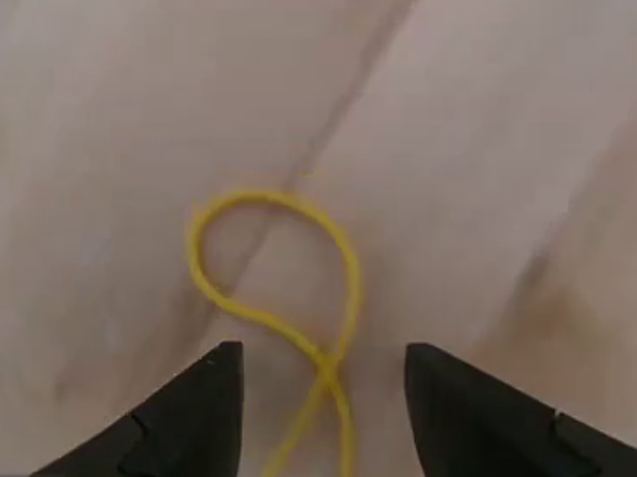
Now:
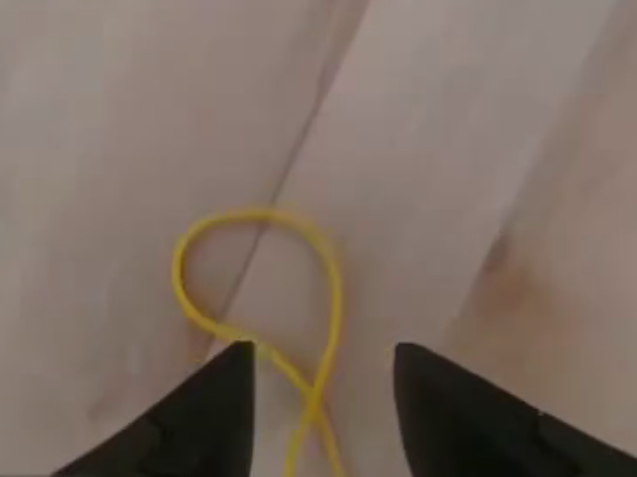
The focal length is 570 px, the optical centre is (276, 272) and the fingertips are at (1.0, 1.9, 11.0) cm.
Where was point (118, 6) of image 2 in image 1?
out of view
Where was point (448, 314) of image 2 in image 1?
[476, 328]
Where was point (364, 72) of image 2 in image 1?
[413, 55]
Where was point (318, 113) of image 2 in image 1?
[357, 93]
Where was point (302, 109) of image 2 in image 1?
[341, 84]
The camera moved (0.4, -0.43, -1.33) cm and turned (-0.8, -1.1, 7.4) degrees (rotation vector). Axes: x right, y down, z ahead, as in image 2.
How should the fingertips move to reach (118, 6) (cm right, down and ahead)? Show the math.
Same point in image 1: out of view, so can't triangulate
Depth ≈ 12.2 cm
Right of the camera = (x - centre x) · depth / focal length = (118 - 276) · 12.2 / 570 = -3.4 cm
Down from the camera = (y - centre y) · depth / focal length = (6 - 272) · 12.2 / 570 = -5.7 cm
Offset = (right, down, depth) - fingertips = (-3.4, -5.7, 12.2) - (1.0, 1.9, 11.0) = (-4.4, -7.6, 1.2) cm
Would closing now pinch that exact spot? no
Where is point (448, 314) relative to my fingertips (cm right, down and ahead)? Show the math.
Same point in image 1: (476, 328)
Lens distortion: small
With the camera's turn undone = (476, 328) rotated by (0.8, 1.1, -7.4) degrees = (493, 293)
Disparity in x = 493 - 448 = 45 px
Pixels from centre = 493 - 276 = 217 px
Depth = (focal length · move right - pixels from centre · move ahead) / disparity = (570 · 0.4 - 217 · (-1.33)) / 45 = (228 - (-288.61)) / 45 = 516.61 / 45 = 11.5 cm
Right of the camera = (x - centre x) · depth / focal length = (448 - 276) · 11.5 / 570 = 3.5 cm
Down from the camera = (y - centre y) · depth / focal length = (314 - 272) · 11.5 / 570 = 0.8 cm
Offset = (right, down, depth) - fingertips = (3.5, 0.8, 11.5) - (1.0, 1.9, 11.0) = (2.5, -1.1, 0.5) cm
Would closing now pinch that exact spot? maybe
